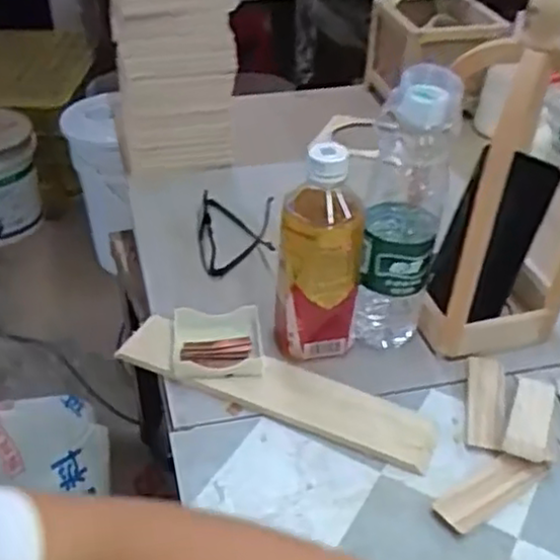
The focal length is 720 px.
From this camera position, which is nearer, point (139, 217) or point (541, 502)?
point (541, 502)

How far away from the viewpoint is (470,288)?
1.991 ft

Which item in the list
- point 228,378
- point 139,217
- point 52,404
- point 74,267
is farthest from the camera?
point 74,267

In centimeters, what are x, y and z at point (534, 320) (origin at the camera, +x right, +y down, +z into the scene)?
(22.4, 3.6, 63.6)

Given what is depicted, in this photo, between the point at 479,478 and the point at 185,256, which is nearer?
the point at 479,478

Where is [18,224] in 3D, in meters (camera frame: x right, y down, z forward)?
(-0.665, -0.141, 1.844)

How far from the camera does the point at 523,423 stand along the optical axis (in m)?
0.539

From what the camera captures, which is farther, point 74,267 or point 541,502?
point 74,267

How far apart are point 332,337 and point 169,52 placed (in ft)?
1.248

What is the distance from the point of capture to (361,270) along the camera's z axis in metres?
0.608

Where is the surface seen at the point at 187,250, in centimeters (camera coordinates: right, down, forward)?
(-10.3, -3.2, 80.6)

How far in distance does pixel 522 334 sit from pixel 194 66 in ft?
1.481

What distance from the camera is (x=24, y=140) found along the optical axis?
1875 millimetres

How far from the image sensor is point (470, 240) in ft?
1.915

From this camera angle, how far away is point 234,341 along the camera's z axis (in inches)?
24.63

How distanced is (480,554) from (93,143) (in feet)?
4.375

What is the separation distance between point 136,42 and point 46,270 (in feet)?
3.846

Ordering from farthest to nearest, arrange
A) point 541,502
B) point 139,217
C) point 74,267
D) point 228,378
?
point 74,267
point 139,217
point 228,378
point 541,502

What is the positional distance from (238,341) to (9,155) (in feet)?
4.559

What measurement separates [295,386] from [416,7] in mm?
688

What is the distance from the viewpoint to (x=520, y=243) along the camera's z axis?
656 mm

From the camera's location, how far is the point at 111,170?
157.8 centimetres

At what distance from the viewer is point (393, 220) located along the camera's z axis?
2.055ft
